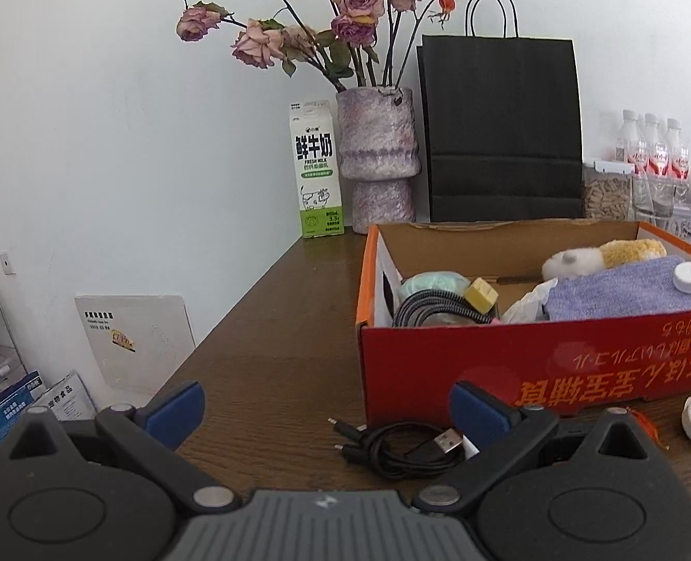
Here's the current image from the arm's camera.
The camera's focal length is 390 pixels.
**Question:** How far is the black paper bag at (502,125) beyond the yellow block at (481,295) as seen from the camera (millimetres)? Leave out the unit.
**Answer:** 273

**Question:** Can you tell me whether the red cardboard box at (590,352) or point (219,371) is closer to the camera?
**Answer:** red cardboard box at (590,352)

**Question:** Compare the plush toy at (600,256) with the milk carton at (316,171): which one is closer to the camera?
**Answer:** plush toy

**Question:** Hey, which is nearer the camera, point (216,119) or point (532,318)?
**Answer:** point (532,318)

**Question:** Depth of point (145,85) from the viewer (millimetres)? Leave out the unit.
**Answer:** 695

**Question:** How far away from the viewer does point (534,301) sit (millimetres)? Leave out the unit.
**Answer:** 243

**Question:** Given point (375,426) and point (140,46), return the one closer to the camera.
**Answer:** point (375,426)

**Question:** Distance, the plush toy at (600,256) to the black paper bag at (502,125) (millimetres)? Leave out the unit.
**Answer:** 303

